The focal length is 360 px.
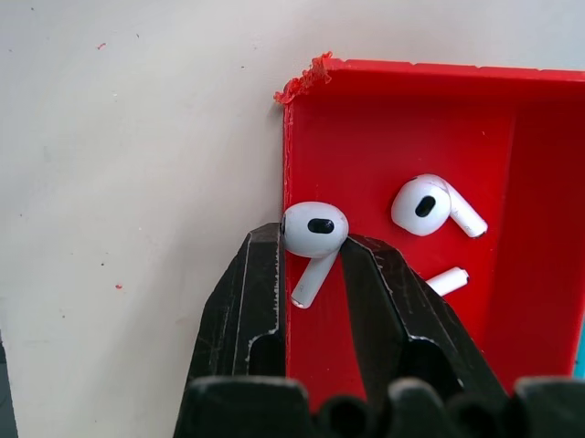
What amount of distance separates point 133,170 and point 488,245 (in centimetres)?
11.2

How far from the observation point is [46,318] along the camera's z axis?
0.10 metres

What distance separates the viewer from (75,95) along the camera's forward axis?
0.09 meters

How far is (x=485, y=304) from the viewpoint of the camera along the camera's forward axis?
0.403 feet

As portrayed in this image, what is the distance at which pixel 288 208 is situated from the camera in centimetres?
9.6

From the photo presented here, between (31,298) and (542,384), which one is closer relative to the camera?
(542,384)

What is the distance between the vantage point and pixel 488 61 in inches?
4.10

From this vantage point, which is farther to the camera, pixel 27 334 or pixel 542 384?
pixel 27 334

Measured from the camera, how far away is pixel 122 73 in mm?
91

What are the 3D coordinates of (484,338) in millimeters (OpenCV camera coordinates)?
(69, 42, 125)

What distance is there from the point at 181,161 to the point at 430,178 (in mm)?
70

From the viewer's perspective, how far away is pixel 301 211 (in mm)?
89

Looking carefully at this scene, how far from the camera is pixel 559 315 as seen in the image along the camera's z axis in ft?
0.33

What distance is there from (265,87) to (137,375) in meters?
0.09

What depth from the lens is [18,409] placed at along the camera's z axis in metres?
0.10

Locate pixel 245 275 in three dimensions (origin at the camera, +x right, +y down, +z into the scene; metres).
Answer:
(-0.008, 0.012, 0.073)

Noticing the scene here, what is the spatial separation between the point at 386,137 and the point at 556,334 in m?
0.07

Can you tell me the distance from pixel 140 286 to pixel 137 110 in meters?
0.05

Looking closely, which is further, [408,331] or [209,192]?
[209,192]

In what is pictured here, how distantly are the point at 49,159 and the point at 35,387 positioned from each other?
6.6 centimetres

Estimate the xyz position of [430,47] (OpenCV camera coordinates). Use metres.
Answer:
(0.040, -0.048, 0.101)
